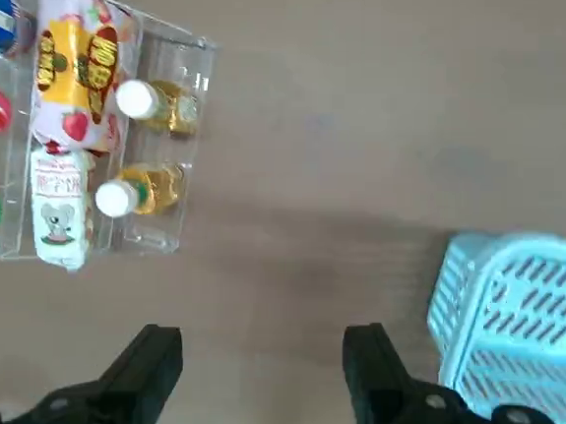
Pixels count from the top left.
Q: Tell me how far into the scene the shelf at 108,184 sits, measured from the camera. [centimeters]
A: 42.6 cm
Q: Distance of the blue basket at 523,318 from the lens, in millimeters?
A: 595 mm
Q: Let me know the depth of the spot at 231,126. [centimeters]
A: 56.8 cm
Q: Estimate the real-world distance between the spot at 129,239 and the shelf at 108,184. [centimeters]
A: 19.5 cm
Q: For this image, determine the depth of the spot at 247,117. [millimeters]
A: 565 mm
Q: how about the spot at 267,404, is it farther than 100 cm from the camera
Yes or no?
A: no
